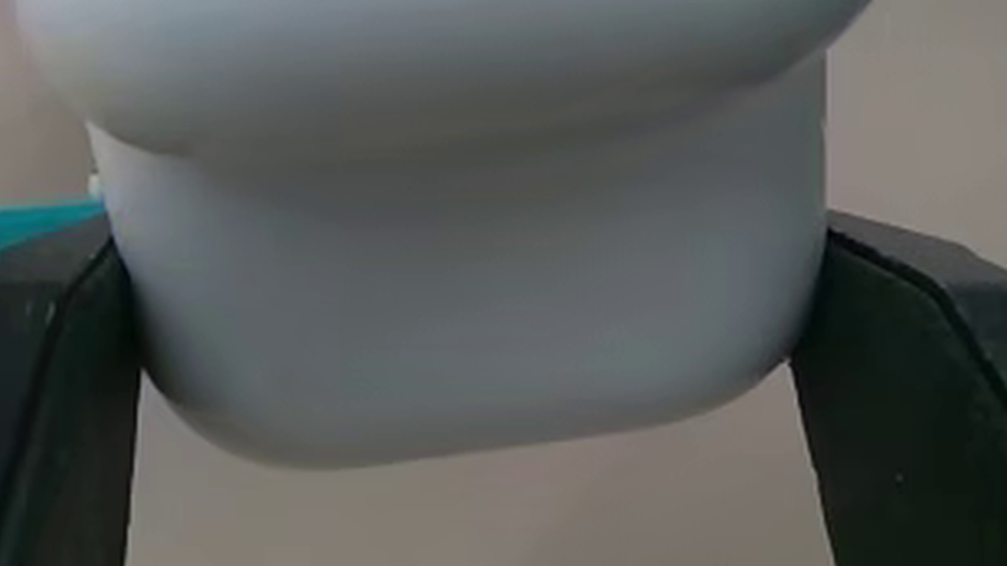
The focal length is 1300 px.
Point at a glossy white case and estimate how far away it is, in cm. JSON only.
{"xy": [439, 57], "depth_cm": 7.0}
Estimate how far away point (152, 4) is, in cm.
6.8
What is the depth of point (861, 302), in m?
0.08
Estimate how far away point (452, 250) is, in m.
0.09
